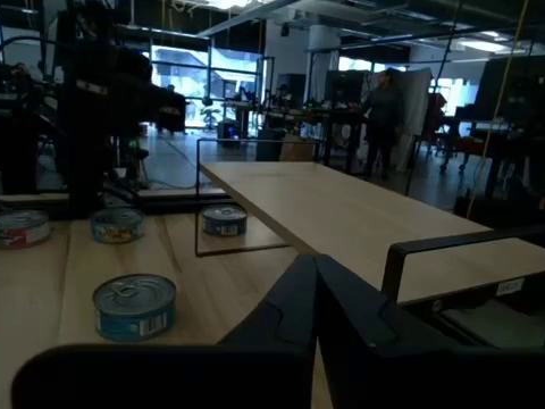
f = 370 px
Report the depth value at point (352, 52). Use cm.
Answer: 409.4 cm
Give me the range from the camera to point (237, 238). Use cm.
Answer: 64.6 cm
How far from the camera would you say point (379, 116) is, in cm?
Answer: 313.8 cm
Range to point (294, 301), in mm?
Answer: 73 mm
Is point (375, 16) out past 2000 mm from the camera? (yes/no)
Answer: yes
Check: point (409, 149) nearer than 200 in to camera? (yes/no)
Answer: yes
